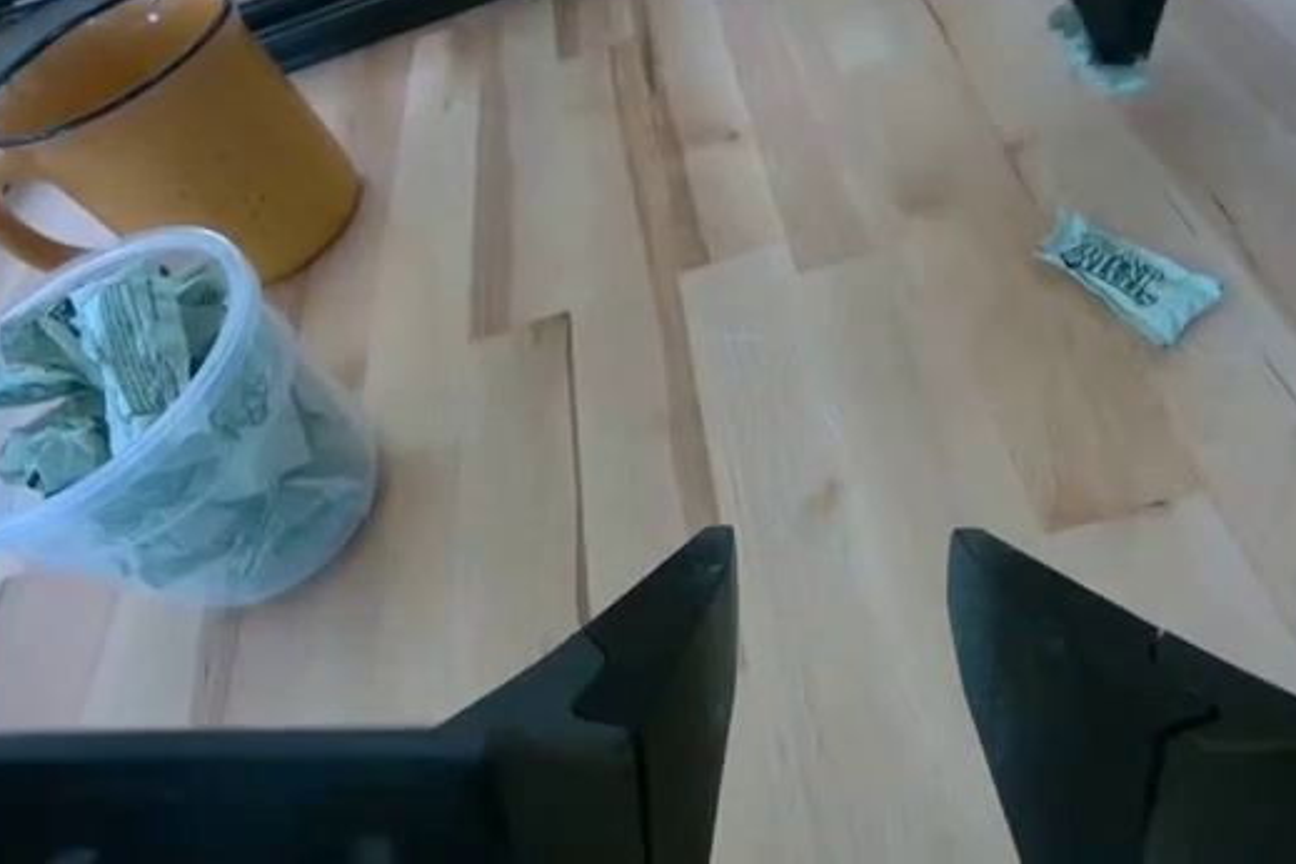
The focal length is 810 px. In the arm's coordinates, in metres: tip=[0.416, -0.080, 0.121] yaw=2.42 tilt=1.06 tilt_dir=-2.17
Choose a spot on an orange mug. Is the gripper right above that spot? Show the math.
Orange mug: pixel (168, 128)
Where the gripper would land: (914, 792)
Gap right in the image ≈ -0.247 m
Gap up in the image ≈ 0.225 m
Image right, in the arm's axes = (cos(yaw), sin(yaw)) = (cos(2.42), sin(2.42)) = (-0.751, 0.661)
Image up, in the arm's axes = (-sin(yaw), cos(yaw)) = (-0.661, -0.751)
Move = gap right * image right + gap up * image up = -0.247 * (-0.751, 0.661) + 0.225 * (-0.661, -0.751) = (0.037, -0.332) m
New position = tip + move = (0.416, -0.080) + (0.037, -0.332) = (0.453, -0.412) m
Distance to move = sqrt(0.037^2 + (-0.332)^2) = 0.334 m
Lined up (within 0.02 m)? 0.334 >= 0.02, so no
